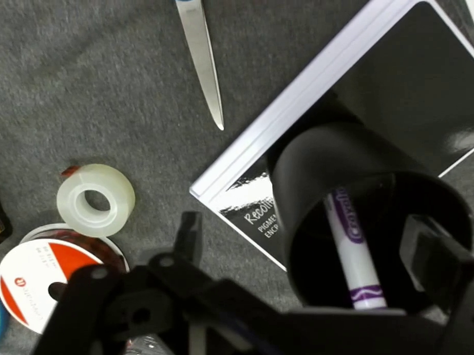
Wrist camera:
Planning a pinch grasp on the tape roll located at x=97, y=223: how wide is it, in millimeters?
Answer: Maybe 53 mm.
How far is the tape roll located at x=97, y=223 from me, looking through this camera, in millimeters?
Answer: That's 288 mm.
